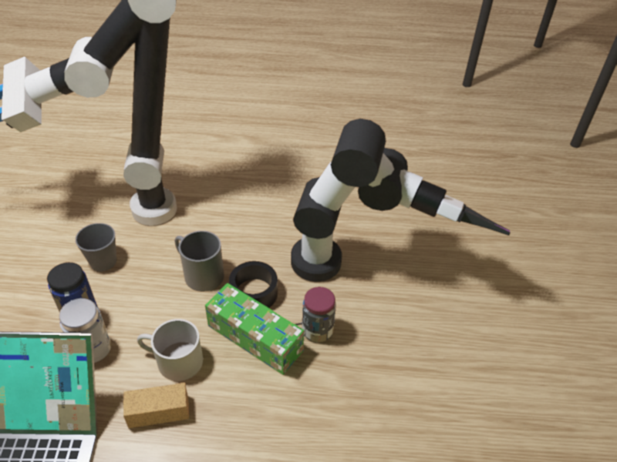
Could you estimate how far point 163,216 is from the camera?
1417 millimetres

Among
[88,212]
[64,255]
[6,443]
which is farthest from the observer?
[88,212]

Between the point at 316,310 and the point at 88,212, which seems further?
the point at 88,212

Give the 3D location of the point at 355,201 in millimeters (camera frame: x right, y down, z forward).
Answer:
(117, -73, 1505)

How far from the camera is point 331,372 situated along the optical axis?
1.17 m

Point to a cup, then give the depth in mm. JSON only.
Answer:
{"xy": [96, 241], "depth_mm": 1340}

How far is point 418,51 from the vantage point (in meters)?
2.01

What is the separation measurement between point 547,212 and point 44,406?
1186 millimetres

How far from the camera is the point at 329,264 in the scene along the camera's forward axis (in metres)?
1.31

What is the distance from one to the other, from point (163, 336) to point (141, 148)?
403 mm

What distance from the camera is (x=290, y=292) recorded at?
1304 mm

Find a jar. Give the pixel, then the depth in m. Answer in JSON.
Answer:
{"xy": [86, 321], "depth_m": 1.091}

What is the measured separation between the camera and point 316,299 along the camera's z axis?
1.16 meters

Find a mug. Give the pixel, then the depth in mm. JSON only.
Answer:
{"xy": [175, 345], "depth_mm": 1199}

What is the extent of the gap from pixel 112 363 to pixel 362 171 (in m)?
0.60

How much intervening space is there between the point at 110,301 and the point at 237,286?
0.886 ft

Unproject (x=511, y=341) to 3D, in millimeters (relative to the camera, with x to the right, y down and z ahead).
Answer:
(411, 224, 1234)

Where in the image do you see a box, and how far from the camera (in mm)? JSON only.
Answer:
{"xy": [156, 405], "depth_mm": 1063}

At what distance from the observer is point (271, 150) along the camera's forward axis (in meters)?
1.63

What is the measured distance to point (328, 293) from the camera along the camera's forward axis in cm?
116.9

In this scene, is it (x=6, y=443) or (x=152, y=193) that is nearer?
(x=6, y=443)
